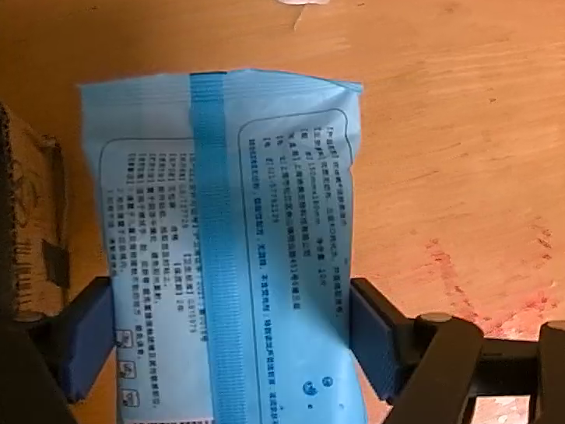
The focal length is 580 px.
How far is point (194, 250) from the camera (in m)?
0.137
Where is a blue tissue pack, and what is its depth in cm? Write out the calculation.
Location: (223, 176)
Opposite edges: (110, 270), (349, 265)
Size in pixels = sqrt((349 - 110)**2 + (270 - 265)**2) = 239 px
Actual size ~ 5.8 cm
Depth = focal length * actual size / size in pixels = 580 * 5.8 / 239 = 14.1 cm
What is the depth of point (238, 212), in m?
0.138
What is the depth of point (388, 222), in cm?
27.0
